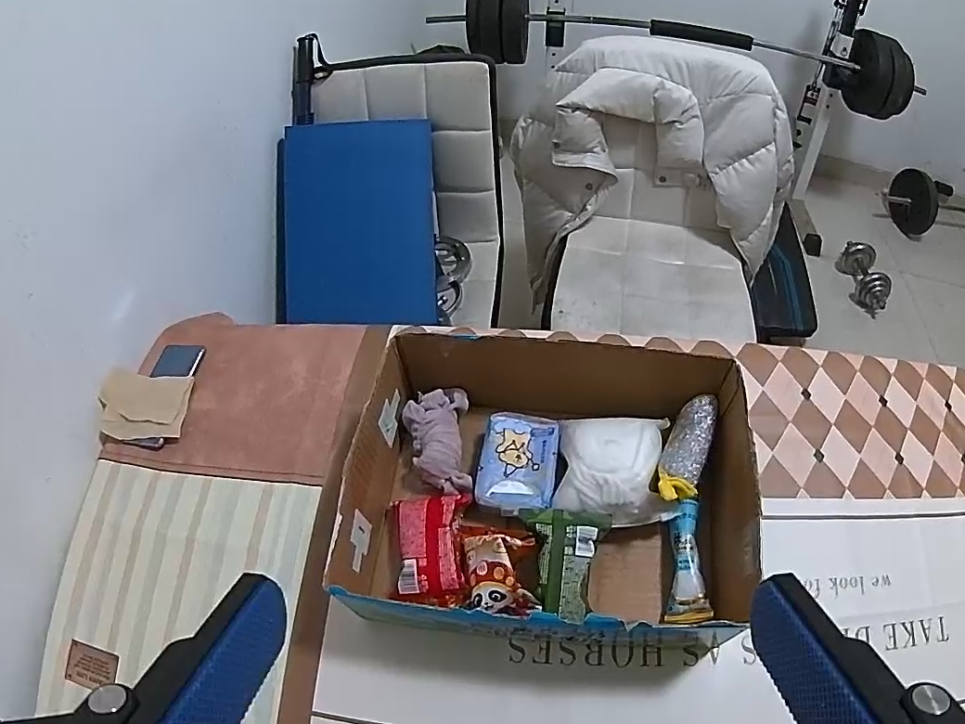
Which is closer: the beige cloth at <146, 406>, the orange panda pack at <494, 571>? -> The orange panda pack.
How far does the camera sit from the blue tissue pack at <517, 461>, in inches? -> 21.3in.
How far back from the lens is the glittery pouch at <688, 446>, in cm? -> 50.4cm.
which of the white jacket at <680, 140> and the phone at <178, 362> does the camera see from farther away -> The white jacket.
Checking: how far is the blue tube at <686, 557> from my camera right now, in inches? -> 19.0in.
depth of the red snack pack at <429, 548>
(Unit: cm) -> 48.7cm.
